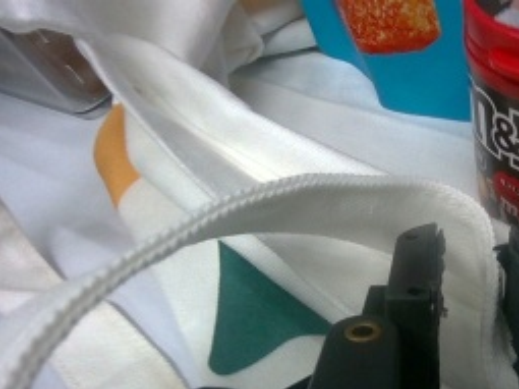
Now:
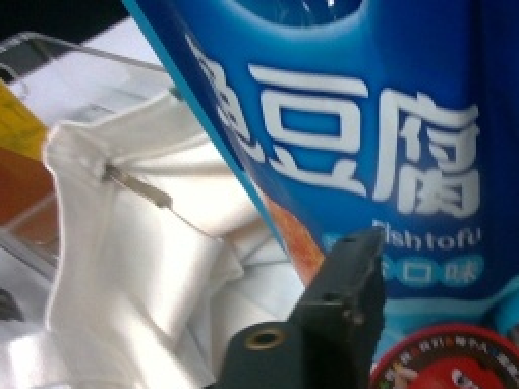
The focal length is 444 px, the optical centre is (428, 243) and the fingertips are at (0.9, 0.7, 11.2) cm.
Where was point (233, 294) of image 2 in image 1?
[251, 81]
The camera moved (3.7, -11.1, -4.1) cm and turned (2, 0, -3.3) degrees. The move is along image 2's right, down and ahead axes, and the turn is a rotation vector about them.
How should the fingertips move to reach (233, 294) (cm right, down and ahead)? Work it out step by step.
Match in image 1: (251, 81)
Lens distortion: small
Without the rotation = (251, 81) rotated by (-2, 0, 3.3) degrees = (262, 89)
Parallax in y = 89 − 294 = -205 px
Pixels from centre = 89 − 243 = -154 px
Depth = (focal length × move down − pixels from centre × move ahead) / parallax = (444 × (-11.1) − (-154) × (-4.1)) / (-205) = (-4928.4 − 631.4) / (-205) = -5559.8 / (-205) = 27.1 cm
Right of the camera = (x − centre x) × depth / focal length = (233 − 428) × 27.1 / 444 = -11.9 cm
Down from the camera = (y − centre y) × depth / focal length = (294 − 243) × 27.1 / 444 = 3.1 cm
Offset = (right, down, depth) − fingertips = (-11.9, 3.1, 27.1) − (0.9, 0.7, 11.2) = (-12.8, 2.4, 15.9) cm
Between the fingers? no
